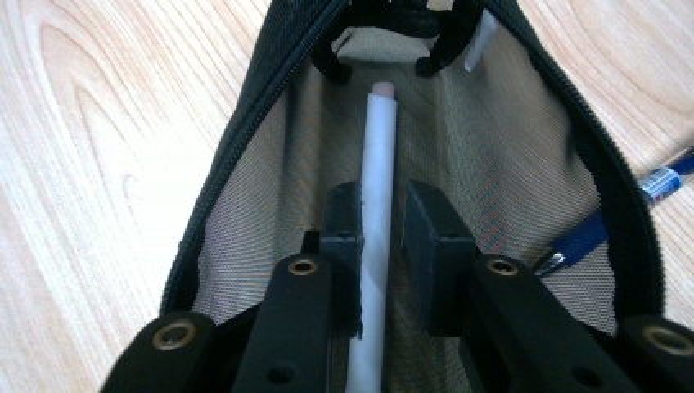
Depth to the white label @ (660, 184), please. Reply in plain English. The white label @ (660, 184) lies at roughly 140 millimeters from the camera.
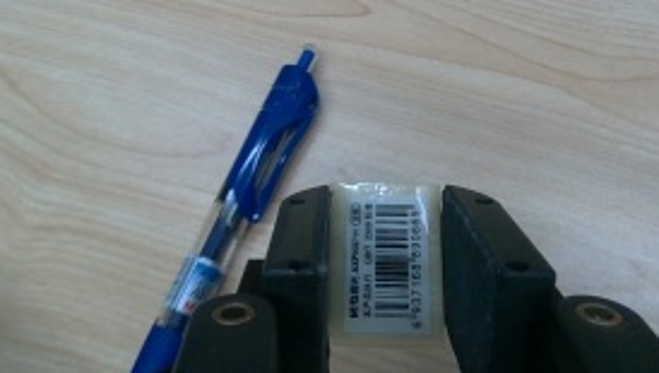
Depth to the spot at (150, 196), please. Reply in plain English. The spot at (150, 196) lies at roughly 162 millimeters from the camera.
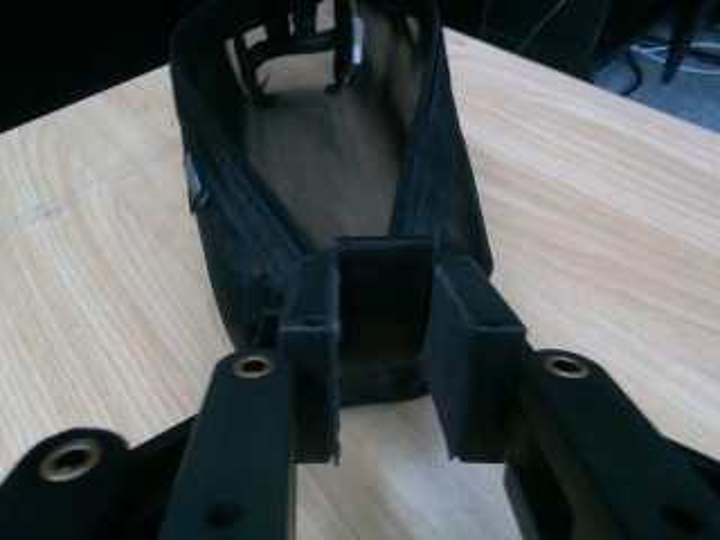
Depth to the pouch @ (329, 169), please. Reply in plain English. The pouch @ (329, 169) lies at roughly 234 millimeters from the camera.
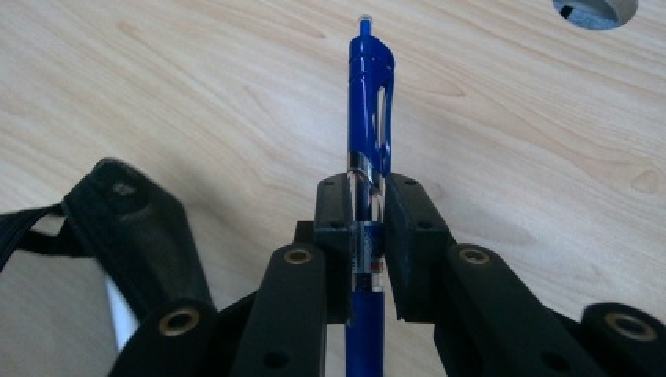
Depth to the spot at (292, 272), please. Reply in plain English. The spot at (292, 272) lies at roughly 69 millimeters from the camera.
